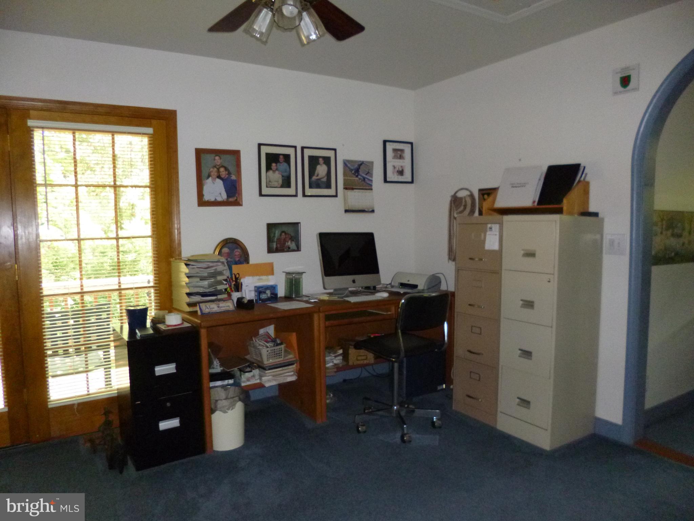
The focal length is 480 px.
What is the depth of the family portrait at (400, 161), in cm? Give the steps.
Edges: (398, 140), (398, 183)
True size ≈ 36.5 cm
Size in the image = 183 - 140 = 43 px
Distance = focal length * true size / size in the image = 480 * 36.5 / 43 = 407.4 cm
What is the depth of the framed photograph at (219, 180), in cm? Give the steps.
Edges: (218, 149), (218, 206)
True size ≈ 38.5 cm
Size in the image = 206 - 149 = 57 px
Distance = focal length * true size / size in the image = 480 * 38.5 / 57 = 324.2 cm
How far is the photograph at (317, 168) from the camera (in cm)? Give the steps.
Edges: (319, 147), (319, 197)
True size ≈ 37.8 cm
Size in the image = 197 - 147 = 50 px
Distance = focal length * true size / size in the image = 480 * 37.8 / 50 = 362.9 cm
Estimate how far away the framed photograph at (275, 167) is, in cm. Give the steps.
Edges: (276, 144), (276, 196)
True size ≈ 37.6 cm
Size in the image = 196 - 144 = 52 px
Distance = focal length * true size / size in the image = 480 * 37.6 / 52 = 347.1 cm
